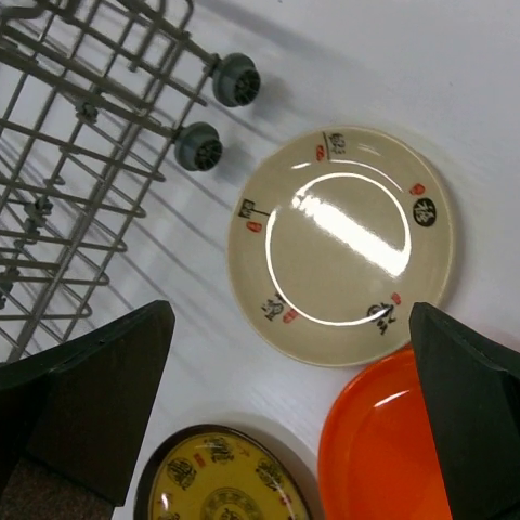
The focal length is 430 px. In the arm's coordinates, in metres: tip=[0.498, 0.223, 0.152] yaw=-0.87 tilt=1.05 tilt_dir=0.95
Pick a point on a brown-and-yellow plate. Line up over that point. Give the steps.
Brown-and-yellow plate: at (222, 489)
Spot straight below the gripper: (379, 312)
Gap right in the picture ~ -0.115 m
Gap up in the picture ~ -0.125 m
Picture right, in the arm's axes = (cos(yaw), sin(yaw)) = (cos(-0.87), sin(-0.87)) = (0.645, -0.764)
Picture up, in the arm's axes = (-sin(yaw), cos(yaw)) = (0.764, 0.645)
Move = gap right * picture right + gap up * picture up = -0.115 * (0.645, -0.764) + (-0.125) * (0.764, 0.645) = (-0.170, 0.007) m
Target = tip + move = (0.498, 0.223) + (-0.170, 0.007) = (0.328, 0.230) m
Distance to move = sqrt((-0.170)**2 + 0.007**2) = 0.170 m
Already lined up (within 0.02 m)? 0.170 >= 0.02, so no
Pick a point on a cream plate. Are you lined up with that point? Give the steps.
Cream plate: at (340, 244)
Spot straight below the gripper: (379, 312)
Gap right in the picture ~ -0.025 m
Gap up in the picture ~ 0.043 m
Picture right, in the arm's axes = (cos(yaw), sin(yaw)) = (cos(-0.87), sin(-0.87)) = (0.645, -0.764)
Picture up, in the arm's axes = (-sin(yaw), cos(yaw)) = (0.764, 0.645)
Move = gap right * picture right + gap up * picture up = -0.025 * (0.645, -0.764) + 0.043 * (0.764, 0.645) = (0.017, 0.047) m
Target = tip + move = (0.498, 0.223) + (0.017, 0.047) = (0.515, 0.270) m
Distance to move = sqrt(0.017**2 + 0.047**2) = 0.050 m
Lined up (within 0.02 m)? 0.050 >= 0.02, so no
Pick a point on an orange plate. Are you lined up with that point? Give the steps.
Orange plate: at (384, 456)
Spot straight below the gripper: (379, 312)
Gap right in the picture ~ 0.002 m
Gap up in the picture ~ -0.086 m
Picture right, in the arm's axes = (cos(yaw), sin(yaw)) = (cos(-0.87), sin(-0.87)) = (0.645, -0.764)
Picture up, in the arm's axes = (-sin(yaw), cos(yaw)) = (0.764, 0.645)
Move = gap right * picture right + gap up * picture up = 0.002 * (0.645, -0.764) + (-0.086) * (0.764, 0.645) = (-0.064, -0.057) m
Target = tip + move = (0.498, 0.223) + (-0.064, -0.057) = (0.434, 0.166) m
Distance to move = sqrt((-0.064)**2 + (-0.057)**2) = 0.086 m
Lined up (within 0.02 m)? 0.086 >= 0.02, so no
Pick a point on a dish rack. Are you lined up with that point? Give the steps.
Dish rack: at (38, 142)
Spot straight below the gripper: (379, 312)
Gap right in the picture ~ -0.337 m
Gap up in the picture ~ 0.163 m
Picture right, in the arm's axes = (cos(yaw), sin(yaw)) = (cos(-0.87), sin(-0.87)) = (0.645, -0.764)
Picture up, in the arm's axes = (-sin(yaw), cos(yaw)) = (0.764, 0.645)
Move = gap right * picture right + gap up * picture up = -0.337 * (0.645, -0.764) + 0.163 * (0.764, 0.645) = (-0.093, 0.363) m
Target = tip + move = (0.498, 0.223) + (-0.093, 0.363) = (0.405, 0.586) m
Distance to move = sqrt((-0.093)**2 + 0.363**2) = 0.375 m
Lined up (within 0.02 m)? 0.375 >= 0.02, so no
